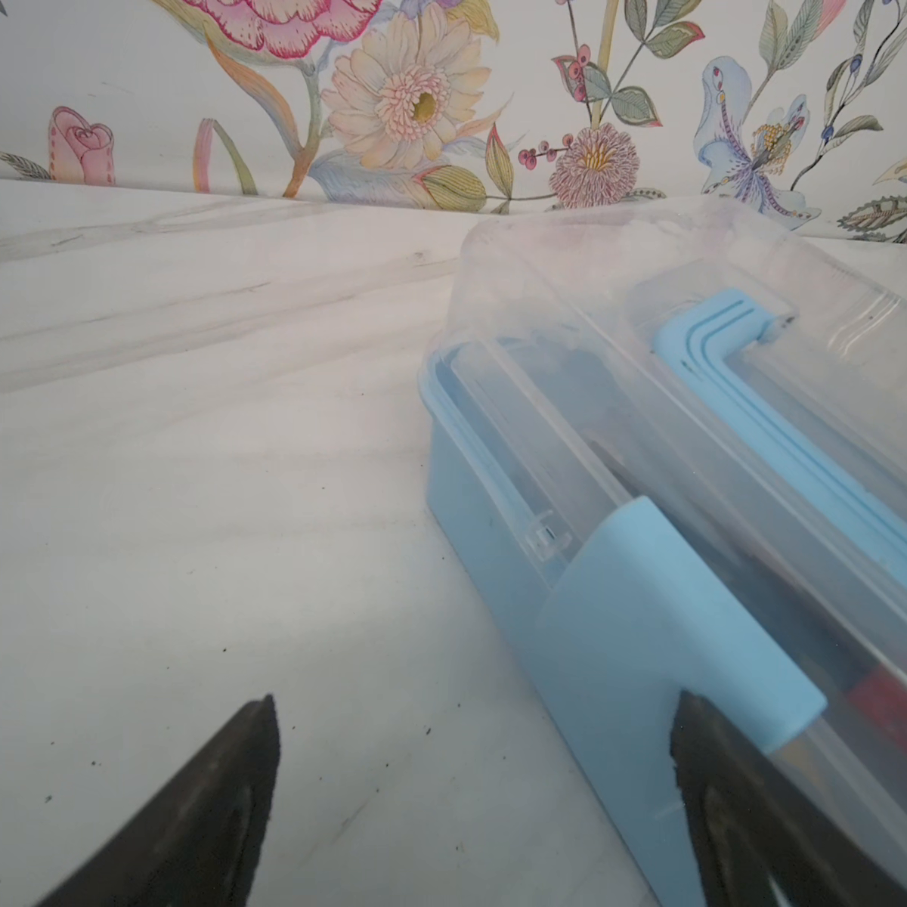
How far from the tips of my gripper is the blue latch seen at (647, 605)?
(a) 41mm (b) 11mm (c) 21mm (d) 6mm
(a) 41mm
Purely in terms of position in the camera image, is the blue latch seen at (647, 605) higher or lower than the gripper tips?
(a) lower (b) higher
(b) higher
